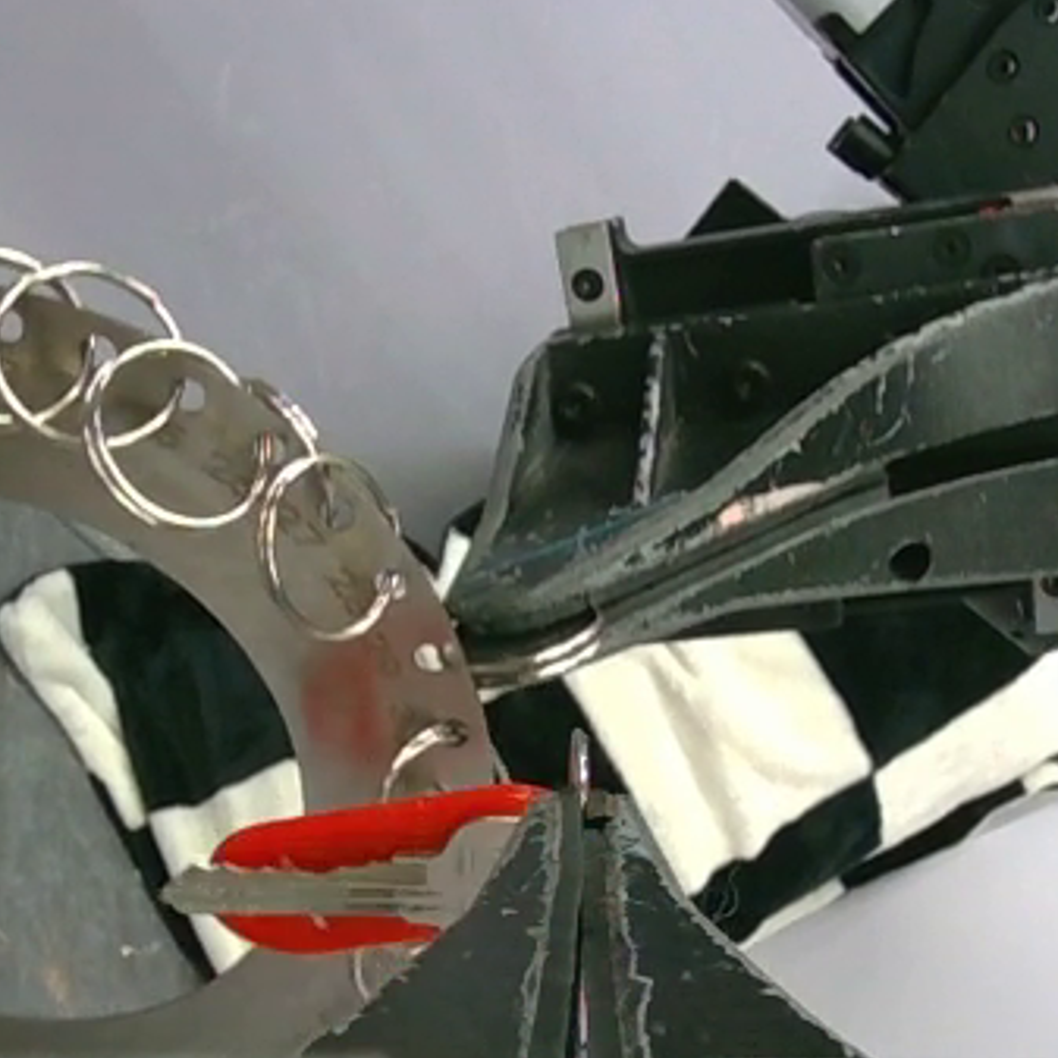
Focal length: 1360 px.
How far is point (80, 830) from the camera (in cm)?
70.0
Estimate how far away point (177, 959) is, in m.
0.733
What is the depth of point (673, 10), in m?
0.686
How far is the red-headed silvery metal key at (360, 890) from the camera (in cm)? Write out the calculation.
Actual size ≈ 1.7 cm
Edges: (347, 807), (369, 947)
Size in the image = √((369 - 347)² + (947 - 807)²) = 142 px
Depth = focal length × actual size / size in the image = 1360 × 1.7 / 142 = 16.3 cm
